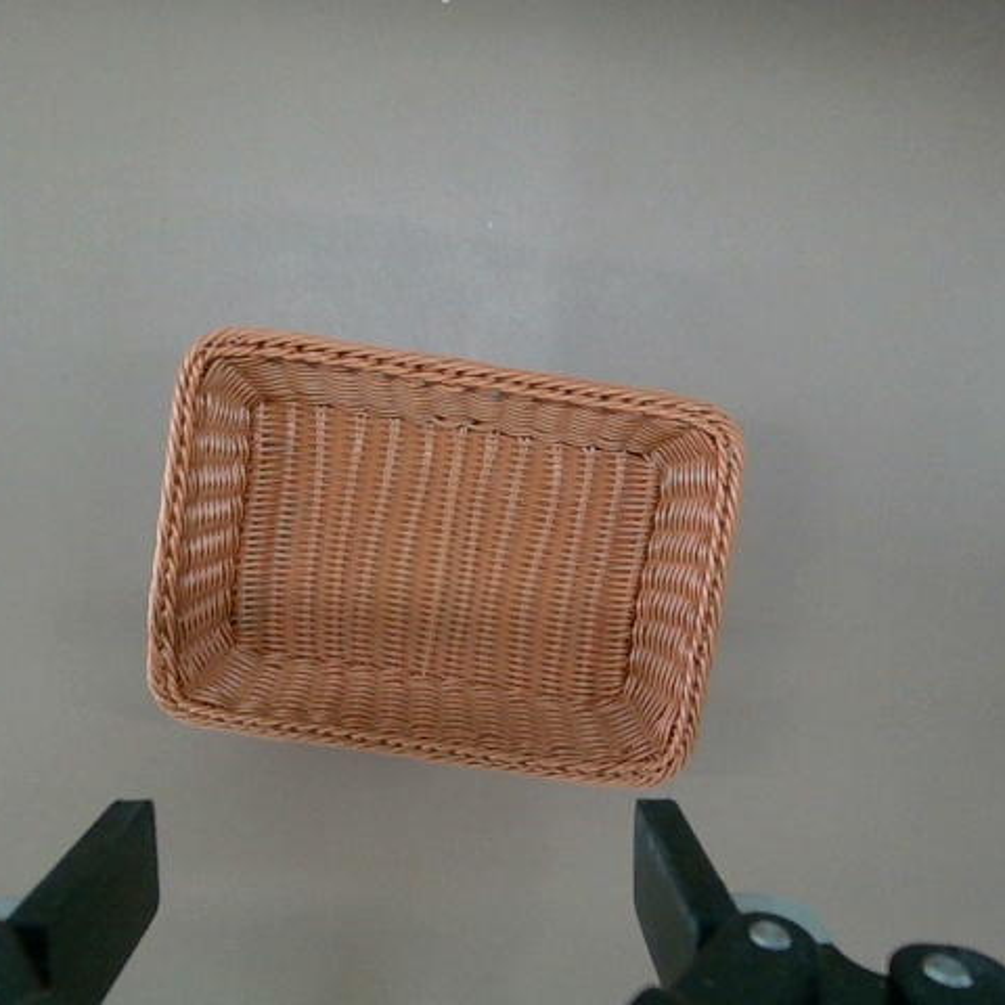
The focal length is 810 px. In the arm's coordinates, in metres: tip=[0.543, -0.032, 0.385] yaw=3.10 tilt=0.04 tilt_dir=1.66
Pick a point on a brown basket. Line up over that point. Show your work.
Brown basket: pixel (430, 555)
Going straight down, the gripper lands at: (431, 528)
Error right in the picture ≈ 0.000 m
Error up in the picture ≈ -0.019 m
Picture right, in the arm's axes = (cos(yaw), sin(yaw)) = (cos(3.10), sin(3.10)) = (-0.999, 0.042)
Picture up, in the arm's axes = (-sin(yaw), cos(yaw)) = (-0.042, -0.999)
Move = error right * picture right + error up * picture up = 0.000 * (-0.999, 0.042) + (-0.019) * (-0.042, -0.999) = (0.001, 0.019) m
Target = tip + move = (0.543, -0.032) + (0.001, 0.019) = (0.544, -0.013) m
Length of the move = sqrt(0.001^2 + 0.019^2) = 0.019 m
Lined up before the move (within 0.02 m)? 0.019 < 0.02, so yes
